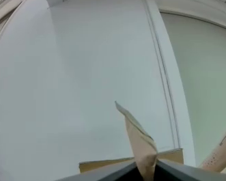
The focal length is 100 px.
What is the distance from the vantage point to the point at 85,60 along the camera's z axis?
29.75 inches

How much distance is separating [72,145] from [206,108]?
1037 millimetres

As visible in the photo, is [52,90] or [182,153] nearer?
[182,153]

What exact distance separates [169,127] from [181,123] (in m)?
0.084

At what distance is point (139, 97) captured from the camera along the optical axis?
613mm

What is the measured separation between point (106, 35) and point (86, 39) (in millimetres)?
156

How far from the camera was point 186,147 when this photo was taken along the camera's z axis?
451 mm

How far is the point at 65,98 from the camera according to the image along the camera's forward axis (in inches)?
26.69

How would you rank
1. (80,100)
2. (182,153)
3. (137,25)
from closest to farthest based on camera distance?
(182,153) → (80,100) → (137,25)

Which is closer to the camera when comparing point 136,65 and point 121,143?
point 121,143

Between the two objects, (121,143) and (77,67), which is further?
(77,67)

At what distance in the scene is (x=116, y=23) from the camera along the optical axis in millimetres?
872

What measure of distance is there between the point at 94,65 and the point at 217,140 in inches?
45.44

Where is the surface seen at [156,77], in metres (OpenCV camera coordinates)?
(0.284, -0.099, 0.648)

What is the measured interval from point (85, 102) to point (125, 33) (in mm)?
613

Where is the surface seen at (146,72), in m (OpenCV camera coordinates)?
(0.217, -0.129, 0.669)

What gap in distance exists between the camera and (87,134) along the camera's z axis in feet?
1.903

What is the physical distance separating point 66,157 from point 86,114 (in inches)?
11.77

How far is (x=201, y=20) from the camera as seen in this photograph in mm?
1024

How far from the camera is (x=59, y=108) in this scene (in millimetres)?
661

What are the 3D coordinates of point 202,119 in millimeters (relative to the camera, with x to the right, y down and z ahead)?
(696, 214, 584)

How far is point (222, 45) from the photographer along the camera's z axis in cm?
84.4

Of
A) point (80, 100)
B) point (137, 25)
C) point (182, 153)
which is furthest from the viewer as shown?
point (137, 25)
